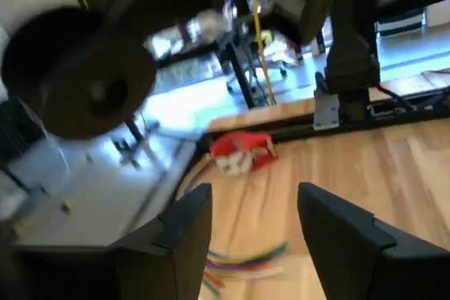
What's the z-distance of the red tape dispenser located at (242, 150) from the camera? 546 mm
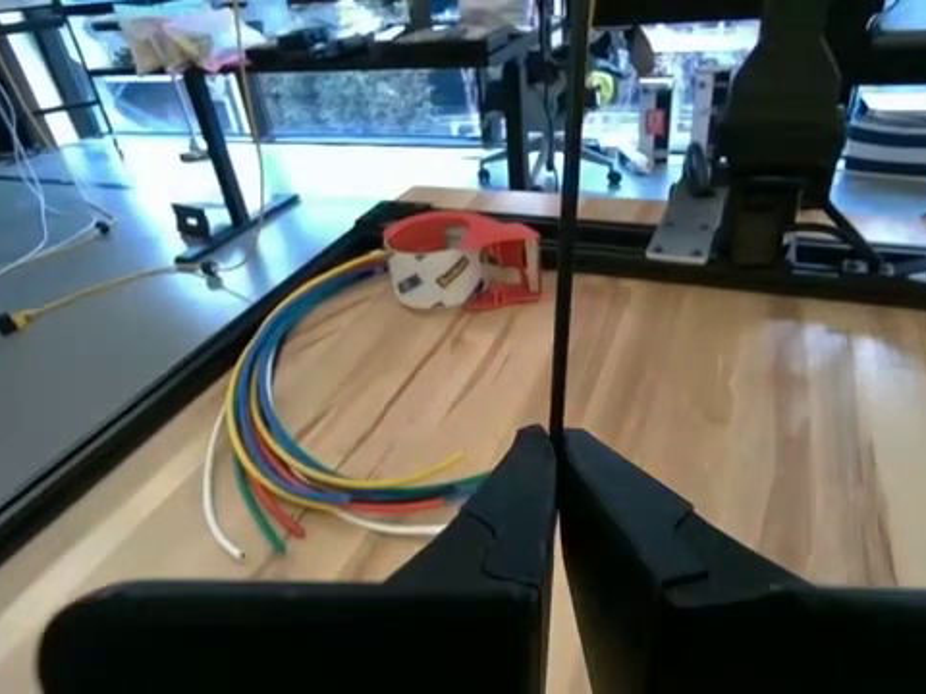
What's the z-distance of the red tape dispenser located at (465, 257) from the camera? 513 mm
